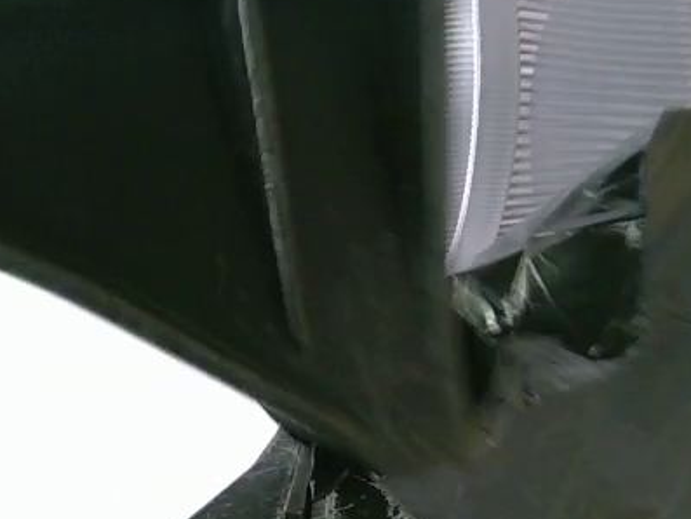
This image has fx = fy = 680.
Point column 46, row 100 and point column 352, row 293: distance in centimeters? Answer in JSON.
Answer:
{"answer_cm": 4.2}
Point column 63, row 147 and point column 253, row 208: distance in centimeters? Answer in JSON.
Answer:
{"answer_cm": 2.2}
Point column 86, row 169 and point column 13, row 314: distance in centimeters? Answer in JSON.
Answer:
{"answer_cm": 53.4}
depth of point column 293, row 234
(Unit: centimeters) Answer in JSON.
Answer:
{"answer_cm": 8.3}
